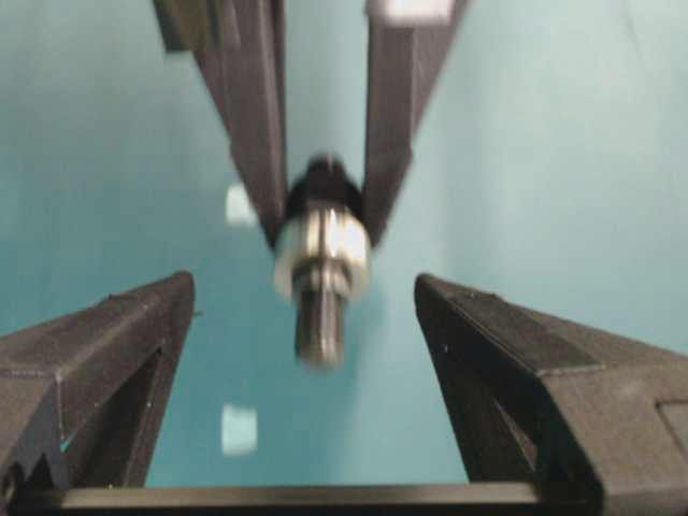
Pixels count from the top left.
How much more depth does pixel 277,357 have than pixel 206,24 in centimeters? Reply in plain English. The difference in camera distance, pixel 277,357 minus pixel 206,24, is 9.9 centimeters.
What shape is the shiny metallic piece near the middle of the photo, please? Round and stepped, like a cylinder.
From where the camera stands, is pixel 273,67 or pixel 44,190 closer? Reply in plain English. Comparing how far pixel 273,67 and pixel 44,190 are from the camera, the nearer is pixel 273,67.
What is the distance between the camera and pixel 62,262 in centimeters? Reply in plain English. The z-distance from the camera to pixel 62,262 is 22.6 centimeters.
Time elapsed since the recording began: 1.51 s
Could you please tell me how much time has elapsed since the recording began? 1.51 s have elapsed since the recording began.
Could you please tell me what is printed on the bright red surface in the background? The background is blue-green, not red.
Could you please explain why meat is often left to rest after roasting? Resting helps the meat keep its juices when it is sliced.
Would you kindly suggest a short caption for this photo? Gripper close-up with a shiny metal part
Ranking the spot near 323,248 and pixel 209,274 by distance from the camera, which comes out farther? Reply in plain English. Checking the spot near 323,248 against pixel 209,274, the farther from the camera turns out to be pixel 209,274.
